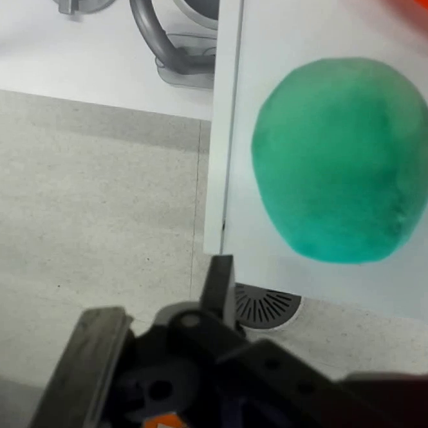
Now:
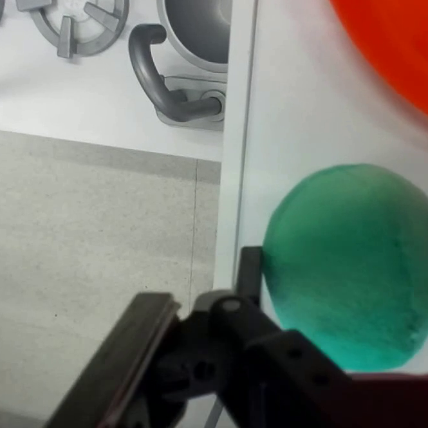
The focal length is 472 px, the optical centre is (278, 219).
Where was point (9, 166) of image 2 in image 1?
[12, 136]
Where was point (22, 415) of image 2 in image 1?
[26, 384]
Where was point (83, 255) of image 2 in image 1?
[86, 226]
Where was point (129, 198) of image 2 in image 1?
[132, 169]
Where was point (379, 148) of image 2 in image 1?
[373, 53]
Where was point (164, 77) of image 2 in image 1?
[166, 32]
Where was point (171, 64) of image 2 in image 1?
[173, 22]
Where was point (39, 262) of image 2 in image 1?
[42, 233]
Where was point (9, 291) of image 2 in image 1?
[13, 262]
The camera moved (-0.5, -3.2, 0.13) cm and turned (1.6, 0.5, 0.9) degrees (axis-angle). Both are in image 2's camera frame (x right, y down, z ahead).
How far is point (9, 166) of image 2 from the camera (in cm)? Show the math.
In image 1: (12, 136)
Lens distortion: small
With the camera's turn undone = (12, 136) rotated by (-1.6, -0.5, -0.9) degrees = (7, 153)
Parallax in y = 153 − 166 = -13 px
Pixels from centre = 153 − 219 = -66 px
Depth = (focal length × move down − pixels from centre × move ahead) ÷ parallax = (472 × (-3.2) − (-66) × 0.13) ÷ (-13) = (-1510.4 − (-8.58)) ÷ (-13) = -1501.82 ÷ (-13) = 115.5 cm
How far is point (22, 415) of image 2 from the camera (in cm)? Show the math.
In image 1: (26, 384)
Lens distortion: small
With the camera's turn undone = (26, 384) rotated by (-1.6, -0.5, -0.9) degrees = (21, 404)
Parallax in y = 404 − 415 = -11 px
Pixels from centre = 404 − 219 = 185 px
Depth = (focal length × move down − pixels from centre × move ahead) ÷ parallax = (472 × (-3.2) − 185 × 0.13) ÷ (-11) = (-1510.4 − 24.05) ÷ (-11) = -1534.45 ÷ (-11) = 139.5 cm
